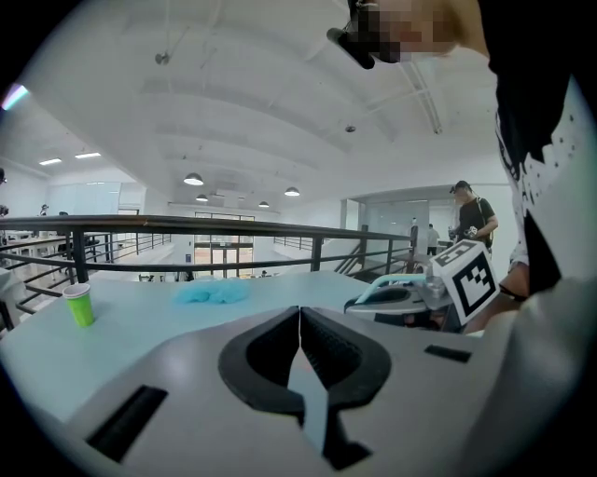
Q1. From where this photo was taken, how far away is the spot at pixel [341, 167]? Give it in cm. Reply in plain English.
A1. Looking through the camera, the spot at pixel [341, 167] is about 465.4 cm away.

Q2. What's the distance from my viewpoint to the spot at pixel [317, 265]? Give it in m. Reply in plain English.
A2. The spot at pixel [317, 265] is at a depth of 1.029 m.

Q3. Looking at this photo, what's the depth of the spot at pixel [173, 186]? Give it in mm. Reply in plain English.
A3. Along the camera's viewing axis, the spot at pixel [173, 186] is 4984 mm out.

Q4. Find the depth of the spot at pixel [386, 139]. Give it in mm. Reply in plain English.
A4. The spot at pixel [386, 139] has a depth from the camera of 3099 mm.

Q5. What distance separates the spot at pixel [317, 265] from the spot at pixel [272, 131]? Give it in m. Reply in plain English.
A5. The direct distance between the spot at pixel [317, 265] and the spot at pixel [272, 131] works out to 4.294 m.

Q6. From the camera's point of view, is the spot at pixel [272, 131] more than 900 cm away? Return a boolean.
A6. False

